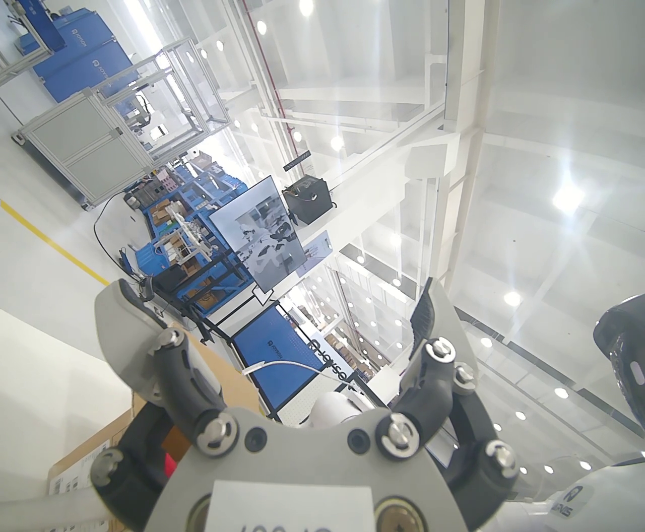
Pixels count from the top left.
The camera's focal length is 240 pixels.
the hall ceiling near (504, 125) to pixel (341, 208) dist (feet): 7.1
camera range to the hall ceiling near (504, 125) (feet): 8.8
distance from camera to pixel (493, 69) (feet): 7.7
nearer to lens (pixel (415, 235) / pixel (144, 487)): pixel (144, 487)
